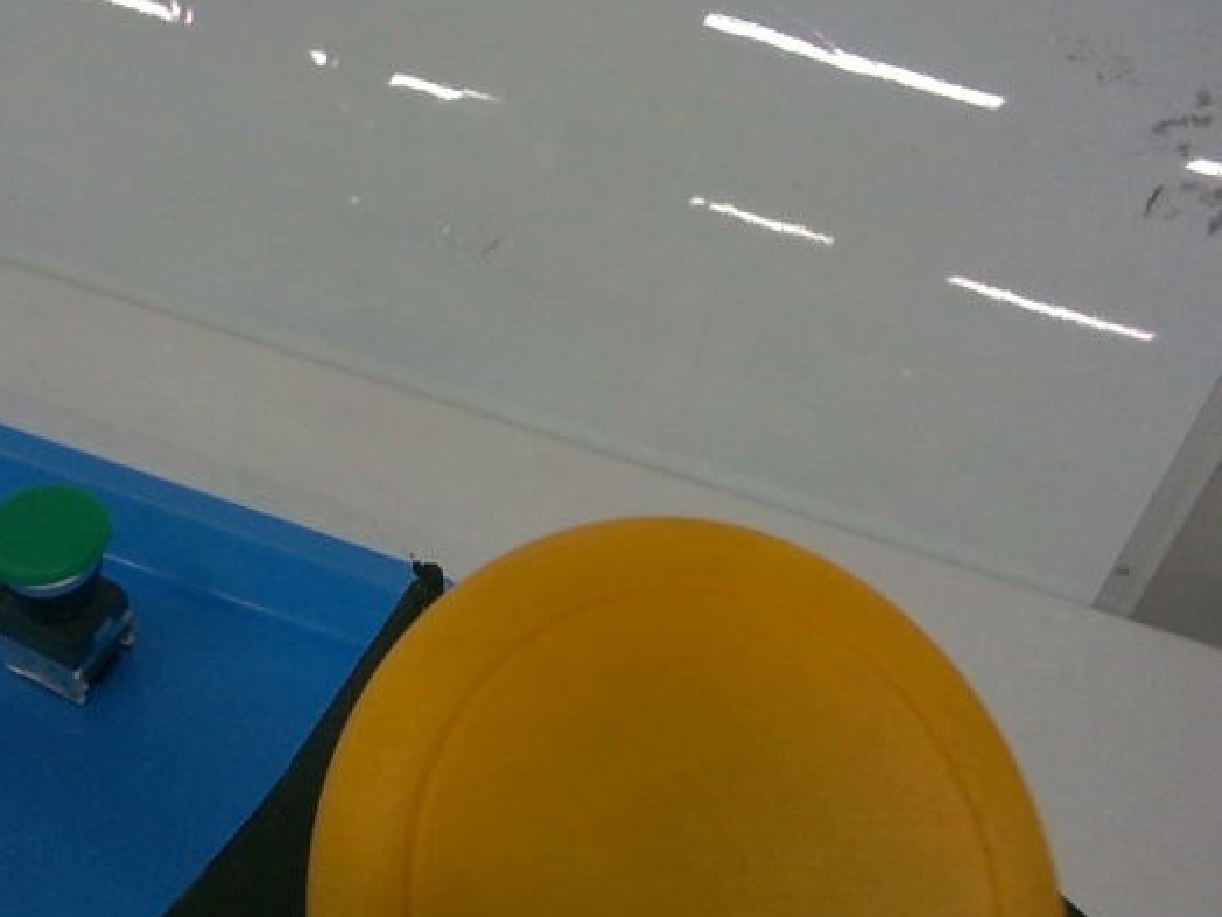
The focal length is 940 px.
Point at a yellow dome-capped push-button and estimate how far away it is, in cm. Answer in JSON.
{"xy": [658, 729], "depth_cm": 6.5}
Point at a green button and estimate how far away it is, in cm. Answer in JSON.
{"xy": [43, 537], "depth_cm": 28.7}
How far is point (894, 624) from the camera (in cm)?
7.3
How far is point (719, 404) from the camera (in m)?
0.48
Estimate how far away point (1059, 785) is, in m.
0.39
